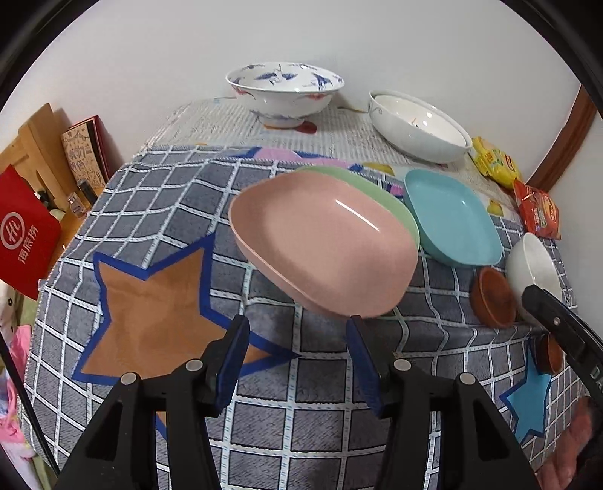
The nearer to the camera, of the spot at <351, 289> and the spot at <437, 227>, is the spot at <351, 289>.
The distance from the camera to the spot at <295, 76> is thirty-two centimetres.
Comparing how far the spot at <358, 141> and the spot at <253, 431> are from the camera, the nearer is the spot at <253, 431>.
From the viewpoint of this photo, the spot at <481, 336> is seventeen centimetres away.
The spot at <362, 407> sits fourteen centimetres from the camera.
